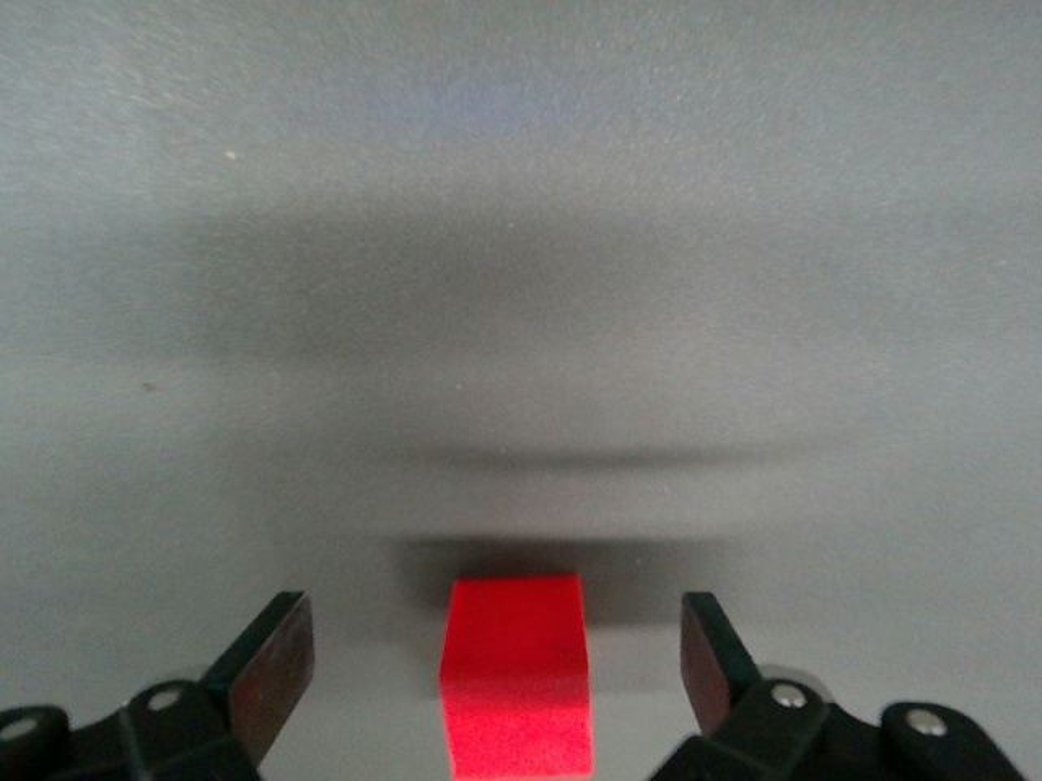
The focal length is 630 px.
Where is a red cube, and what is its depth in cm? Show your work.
Location: (516, 677)
Opposite edges: (439, 683), (590, 675)
Size in pixels = sqrt((590 - 439)**2 + (683 - 675)**2) = 151 px
Physical size ~ 3.2 cm
Distance from the camera = focal length * physical size / size in pixels = 630 * 3.2 / 151 = 13.4 cm
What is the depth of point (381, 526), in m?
0.162
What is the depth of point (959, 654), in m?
0.176
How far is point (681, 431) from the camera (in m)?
0.153
